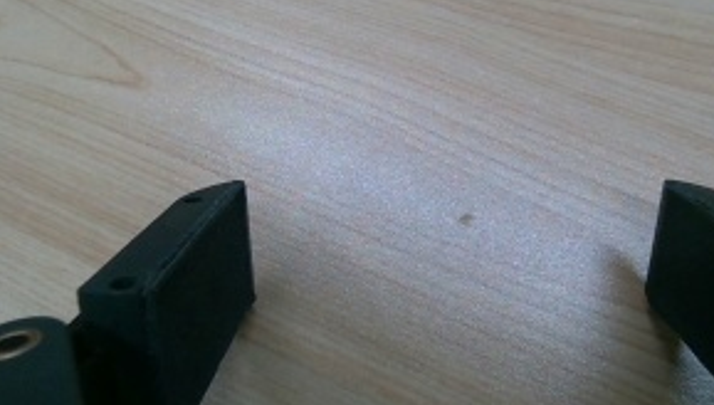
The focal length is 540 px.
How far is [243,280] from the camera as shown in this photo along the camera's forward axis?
0.304 ft

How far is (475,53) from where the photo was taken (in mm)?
130

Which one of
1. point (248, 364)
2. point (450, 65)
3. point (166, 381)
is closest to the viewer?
point (166, 381)

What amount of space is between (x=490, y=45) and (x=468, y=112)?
0.070 ft

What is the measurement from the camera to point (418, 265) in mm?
108

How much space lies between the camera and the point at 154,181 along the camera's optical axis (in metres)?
0.123

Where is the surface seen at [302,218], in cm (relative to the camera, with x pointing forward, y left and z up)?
(11.5, 1.1, -0.3)

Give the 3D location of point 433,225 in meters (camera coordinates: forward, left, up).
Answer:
(0.111, -0.016, -0.005)

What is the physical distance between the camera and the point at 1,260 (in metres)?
0.118

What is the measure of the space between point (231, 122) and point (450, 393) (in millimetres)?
77

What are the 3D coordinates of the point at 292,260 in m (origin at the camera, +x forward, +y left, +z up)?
(0.111, 0.013, -0.012)

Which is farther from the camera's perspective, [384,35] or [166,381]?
[384,35]

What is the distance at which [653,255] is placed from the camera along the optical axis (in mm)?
91

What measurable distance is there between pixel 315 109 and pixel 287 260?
0.122 ft

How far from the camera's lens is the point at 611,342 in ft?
0.320

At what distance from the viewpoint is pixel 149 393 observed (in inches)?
2.59

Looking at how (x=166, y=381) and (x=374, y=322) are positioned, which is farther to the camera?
(x=374, y=322)

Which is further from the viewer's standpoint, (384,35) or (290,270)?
(384,35)

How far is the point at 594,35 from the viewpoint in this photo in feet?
0.422

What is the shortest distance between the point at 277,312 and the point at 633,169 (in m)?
0.081

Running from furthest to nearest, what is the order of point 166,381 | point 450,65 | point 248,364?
1. point 450,65
2. point 248,364
3. point 166,381

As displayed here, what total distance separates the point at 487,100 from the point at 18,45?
12.2cm
